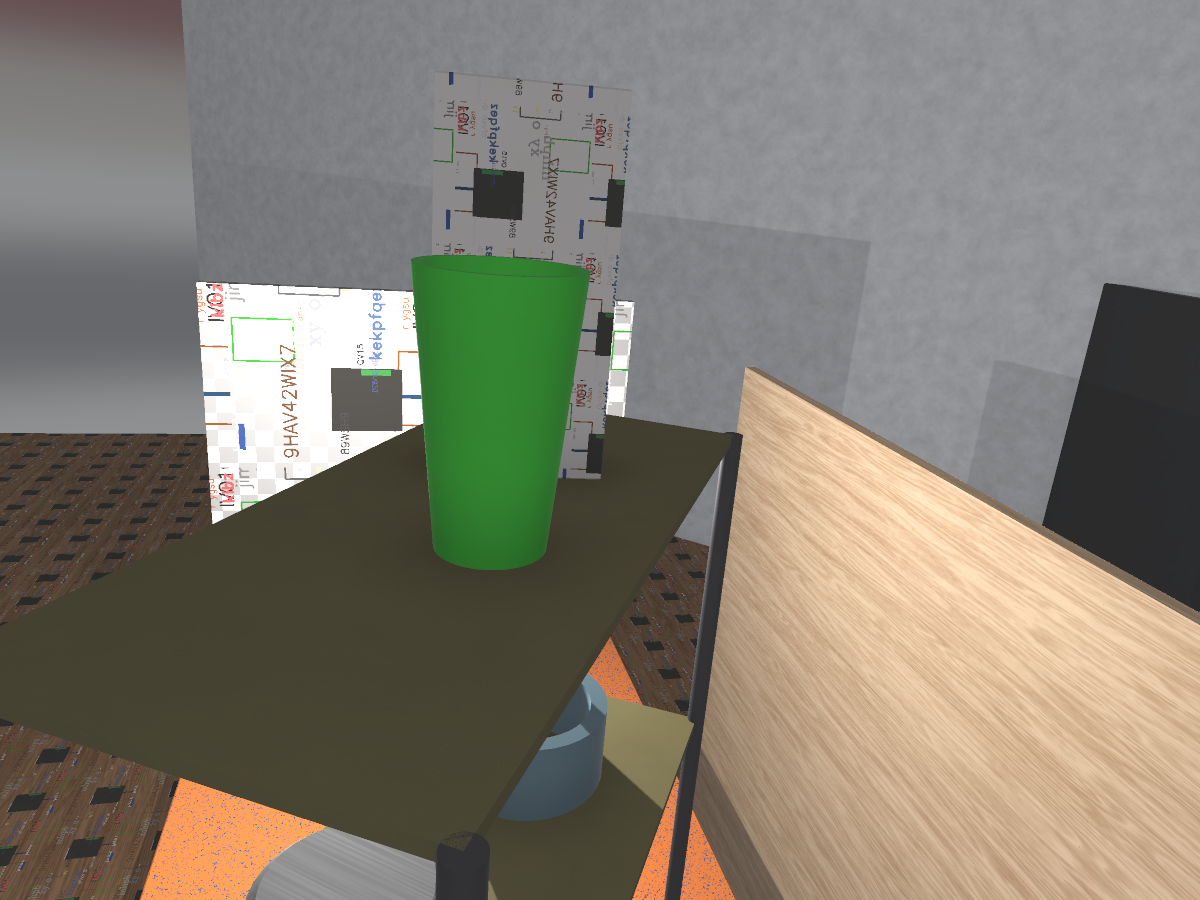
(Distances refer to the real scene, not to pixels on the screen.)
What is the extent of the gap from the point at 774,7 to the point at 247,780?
3.492 metres

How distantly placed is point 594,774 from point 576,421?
22.6 cm

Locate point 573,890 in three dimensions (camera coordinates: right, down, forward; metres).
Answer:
(-0.014, 0.229, 0.440)

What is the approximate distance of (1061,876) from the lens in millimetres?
807

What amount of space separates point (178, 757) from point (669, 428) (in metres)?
0.363

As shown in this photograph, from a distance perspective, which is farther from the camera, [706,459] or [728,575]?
[728,575]

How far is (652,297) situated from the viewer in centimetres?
367.1

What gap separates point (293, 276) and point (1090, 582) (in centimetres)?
466.6

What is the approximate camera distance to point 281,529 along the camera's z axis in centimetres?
34.3

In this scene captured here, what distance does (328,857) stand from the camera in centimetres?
29.3

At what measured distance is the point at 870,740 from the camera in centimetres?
112.2

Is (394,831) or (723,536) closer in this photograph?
(394,831)

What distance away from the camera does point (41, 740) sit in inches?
88.58

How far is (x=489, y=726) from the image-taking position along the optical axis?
0.232 m

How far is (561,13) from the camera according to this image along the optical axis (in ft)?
11.756

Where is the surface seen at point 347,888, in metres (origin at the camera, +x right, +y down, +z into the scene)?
(-0.084, 0.146, 0.282)

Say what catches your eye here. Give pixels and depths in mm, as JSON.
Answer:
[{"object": "cup", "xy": [495, 399], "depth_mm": 296}]

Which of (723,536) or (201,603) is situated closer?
(201,603)
